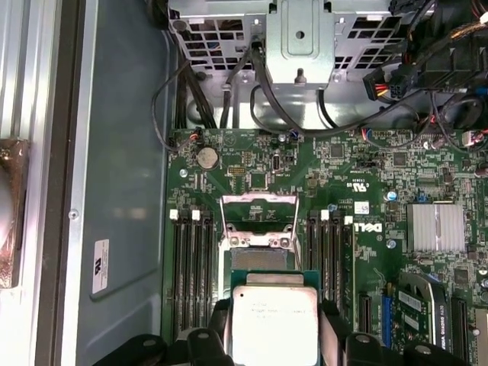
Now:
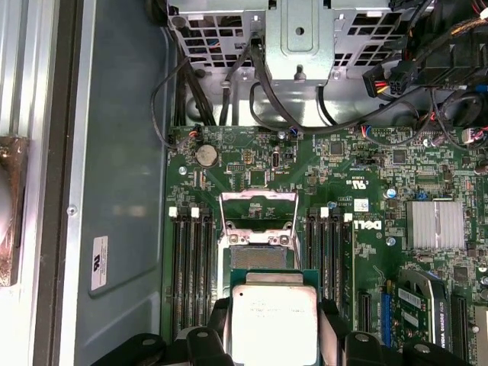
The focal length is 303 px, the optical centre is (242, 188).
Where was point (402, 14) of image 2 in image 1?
[402, 18]
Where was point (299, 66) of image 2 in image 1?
[299, 70]
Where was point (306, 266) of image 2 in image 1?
[307, 268]
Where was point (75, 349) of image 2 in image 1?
[77, 353]
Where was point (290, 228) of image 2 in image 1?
[291, 230]
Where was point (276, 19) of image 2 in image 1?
[276, 23]
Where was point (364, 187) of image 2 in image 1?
[364, 189]
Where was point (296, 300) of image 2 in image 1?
[297, 301]
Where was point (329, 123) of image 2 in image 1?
[329, 126]
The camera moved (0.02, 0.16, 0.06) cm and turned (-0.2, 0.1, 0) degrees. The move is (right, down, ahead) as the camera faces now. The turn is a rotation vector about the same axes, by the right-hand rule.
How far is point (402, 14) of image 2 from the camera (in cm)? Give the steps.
Match in image 1: (402, 18)
Lens distortion: small
Without the rotation = (402, 18) rotated by (0.2, -0.1, 0) degrees = (402, 17)
Shift in y = 17 - 14 = 3 px, too small to triangulate
Depth by eye ≈ 21.9 cm
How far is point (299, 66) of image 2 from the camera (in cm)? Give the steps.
Match in image 1: (299, 70)
Lens distortion: small
Without the rotation = (299, 70) rotated by (0.2, -0.1, 0) degrees = (299, 69)
Shift in y = 69 - 66 = 3 px, too small to triangulate
Depth by eye ≈ 21.1 cm
